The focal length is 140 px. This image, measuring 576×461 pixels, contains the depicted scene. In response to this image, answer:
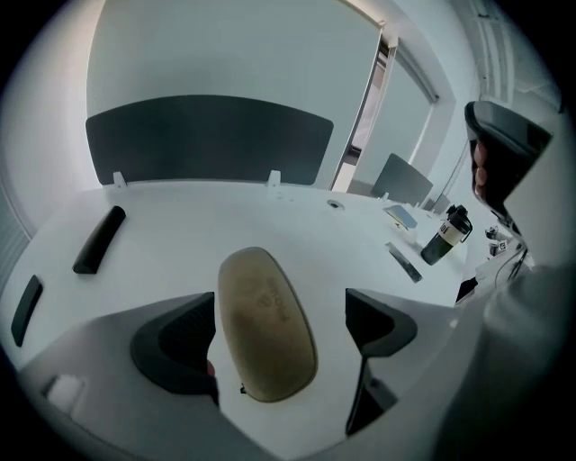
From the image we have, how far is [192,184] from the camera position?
14.17 inches

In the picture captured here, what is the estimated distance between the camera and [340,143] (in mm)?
581

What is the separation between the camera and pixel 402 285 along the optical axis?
9.59 inches

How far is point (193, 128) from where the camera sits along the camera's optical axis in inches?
10.62

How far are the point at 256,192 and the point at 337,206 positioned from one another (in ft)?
0.93

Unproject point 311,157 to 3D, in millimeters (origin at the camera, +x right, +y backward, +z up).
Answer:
(89, -422, 241)

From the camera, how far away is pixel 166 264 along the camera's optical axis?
0.17 m

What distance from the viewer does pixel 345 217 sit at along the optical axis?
409 mm

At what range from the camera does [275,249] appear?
25.1cm

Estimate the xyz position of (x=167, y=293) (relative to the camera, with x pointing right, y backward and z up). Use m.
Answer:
(-0.162, -0.142, -0.090)

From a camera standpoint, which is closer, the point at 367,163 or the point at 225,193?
the point at 225,193

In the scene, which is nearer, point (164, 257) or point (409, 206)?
point (164, 257)

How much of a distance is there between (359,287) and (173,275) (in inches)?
12.40

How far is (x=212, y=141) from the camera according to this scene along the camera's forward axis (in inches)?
12.25

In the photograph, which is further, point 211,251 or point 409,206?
point 409,206

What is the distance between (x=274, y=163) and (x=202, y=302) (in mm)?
417

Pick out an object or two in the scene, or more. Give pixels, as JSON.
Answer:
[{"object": "glasses case", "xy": [264, 311]}]

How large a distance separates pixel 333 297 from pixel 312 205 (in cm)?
28.3
